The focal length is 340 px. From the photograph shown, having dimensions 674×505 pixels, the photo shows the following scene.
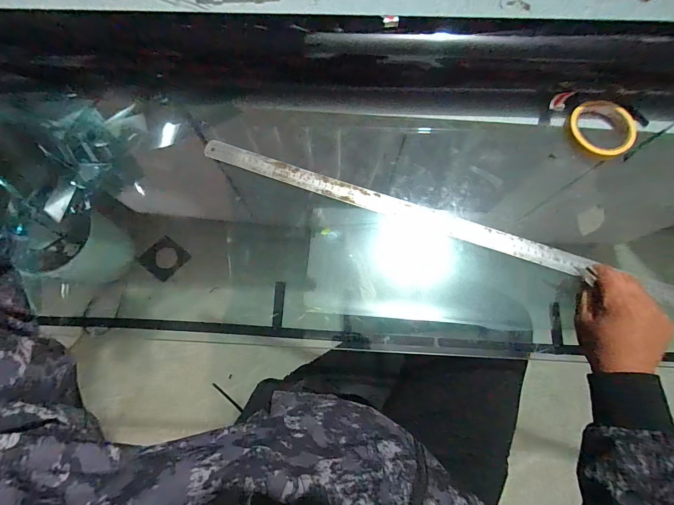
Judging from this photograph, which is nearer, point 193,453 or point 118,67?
point 193,453

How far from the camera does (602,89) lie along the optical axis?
513 millimetres

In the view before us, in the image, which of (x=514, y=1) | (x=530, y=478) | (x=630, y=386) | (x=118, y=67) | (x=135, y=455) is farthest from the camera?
(x=530, y=478)

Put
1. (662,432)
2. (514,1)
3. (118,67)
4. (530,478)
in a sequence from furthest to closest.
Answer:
(530,478) → (514,1) → (118,67) → (662,432)

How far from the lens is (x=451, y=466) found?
48.9 cm

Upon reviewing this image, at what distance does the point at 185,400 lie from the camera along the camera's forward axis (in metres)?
1.12

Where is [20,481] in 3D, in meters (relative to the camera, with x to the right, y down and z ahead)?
(-0.184, 0.134, 0.198)

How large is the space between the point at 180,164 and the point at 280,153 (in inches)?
6.15

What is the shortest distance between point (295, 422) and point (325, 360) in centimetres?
28.6

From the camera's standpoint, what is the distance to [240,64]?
0.51 meters

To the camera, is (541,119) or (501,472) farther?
(541,119)

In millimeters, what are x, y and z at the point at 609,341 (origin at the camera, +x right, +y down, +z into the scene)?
(320, 105, 400)

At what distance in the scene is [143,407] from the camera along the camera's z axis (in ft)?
3.65

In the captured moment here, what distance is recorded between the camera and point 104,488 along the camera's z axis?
21.8 centimetres

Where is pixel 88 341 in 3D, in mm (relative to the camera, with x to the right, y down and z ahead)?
(-817, 293, 1119)

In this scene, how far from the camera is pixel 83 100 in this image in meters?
0.51

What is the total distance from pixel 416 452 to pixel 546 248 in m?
0.32

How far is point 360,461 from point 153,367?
1.08 meters

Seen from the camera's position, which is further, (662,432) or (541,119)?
(541,119)

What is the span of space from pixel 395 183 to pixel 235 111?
10.54 inches

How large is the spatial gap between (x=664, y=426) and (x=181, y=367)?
1189mm

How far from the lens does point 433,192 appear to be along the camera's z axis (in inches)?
19.66

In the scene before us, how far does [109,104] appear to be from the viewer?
516 millimetres
